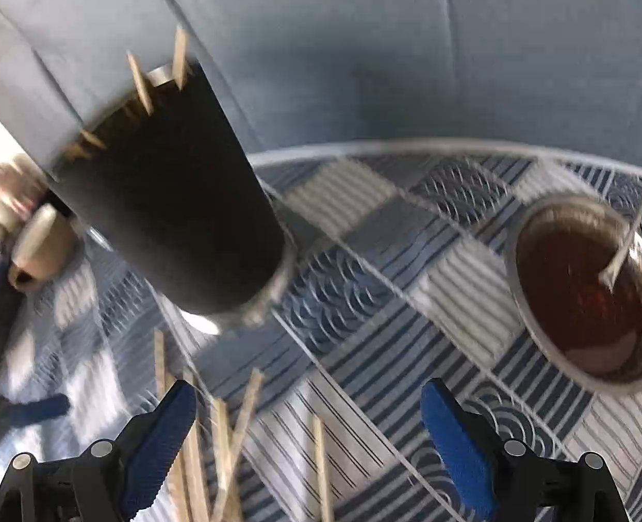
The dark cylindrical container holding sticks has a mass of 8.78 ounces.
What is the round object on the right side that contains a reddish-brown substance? A metal bowl
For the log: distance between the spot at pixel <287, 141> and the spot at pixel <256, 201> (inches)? Straight-line distance, the spot at pixel <287, 141> to the spot at pixel <256, 201>: 5.8 inches.
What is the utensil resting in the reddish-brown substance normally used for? It is normally used for stirring, scooping or serving food.
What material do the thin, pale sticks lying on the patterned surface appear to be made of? Wood
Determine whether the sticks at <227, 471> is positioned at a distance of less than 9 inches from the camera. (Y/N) Y
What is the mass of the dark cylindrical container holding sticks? The dark cylindrical container has a mass of 8.78 ounces.
